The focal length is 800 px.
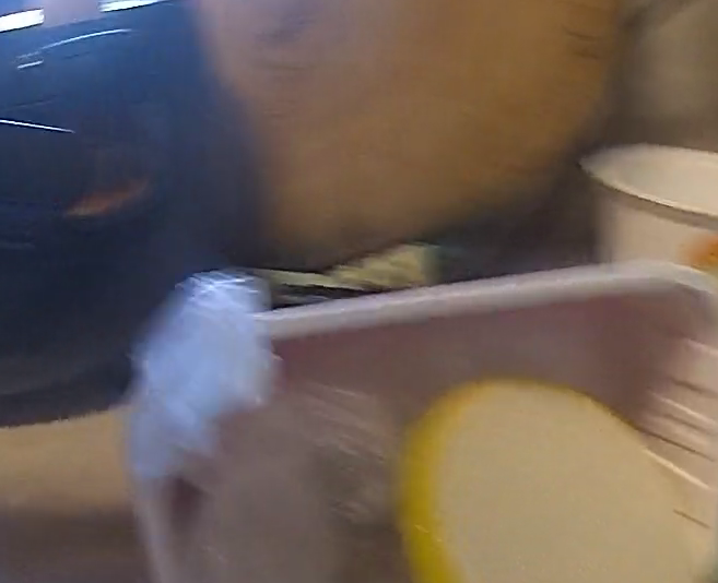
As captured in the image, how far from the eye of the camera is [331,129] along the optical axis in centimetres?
46.9

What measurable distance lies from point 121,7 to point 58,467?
20.0cm

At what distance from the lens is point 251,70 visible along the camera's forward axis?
487 millimetres

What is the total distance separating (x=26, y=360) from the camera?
1.150 ft

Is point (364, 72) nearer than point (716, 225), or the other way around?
point (716, 225)

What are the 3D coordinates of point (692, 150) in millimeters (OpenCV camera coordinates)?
(217, -101, 508)

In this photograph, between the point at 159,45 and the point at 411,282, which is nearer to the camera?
the point at 159,45

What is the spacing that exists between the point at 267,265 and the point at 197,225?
0.094m

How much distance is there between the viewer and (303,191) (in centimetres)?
47.6

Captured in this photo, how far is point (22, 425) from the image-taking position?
0.373 m

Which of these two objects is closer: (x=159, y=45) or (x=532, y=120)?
(x=159, y=45)

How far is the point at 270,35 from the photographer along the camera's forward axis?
48.3 cm

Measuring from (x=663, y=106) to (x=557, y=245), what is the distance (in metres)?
0.129

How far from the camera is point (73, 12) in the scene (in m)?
0.312

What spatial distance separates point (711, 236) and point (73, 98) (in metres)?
0.314

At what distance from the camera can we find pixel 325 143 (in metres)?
0.470

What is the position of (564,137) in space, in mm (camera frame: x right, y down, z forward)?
(108, -87, 430)

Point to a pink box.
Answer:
(517,359)

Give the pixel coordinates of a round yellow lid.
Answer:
(561, 567)
